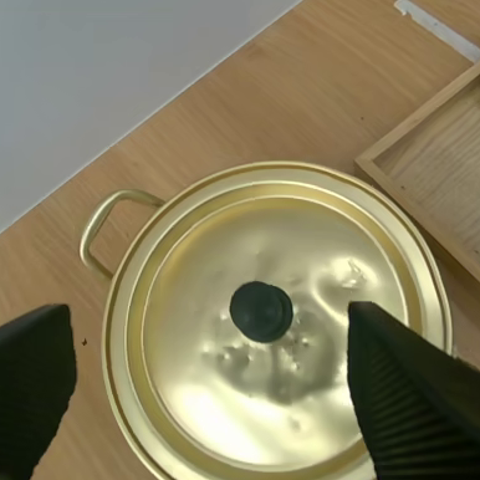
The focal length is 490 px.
To pick up the small black knob, how wide is it across?
(1) 17 millimeters
(2) 29 millimeters
(2)
What's the depth of the small black knob in this frame?
(1) 208 millimeters
(2) 422 millimeters
(1)
Find the real distance, not the image one, between the small black knob @ [261, 311] and the lid @ [250, 379].
(1) 40 millimeters
(2) 70 millimeters
(3) 13 millimeters
(4) 22 millimeters
(1)
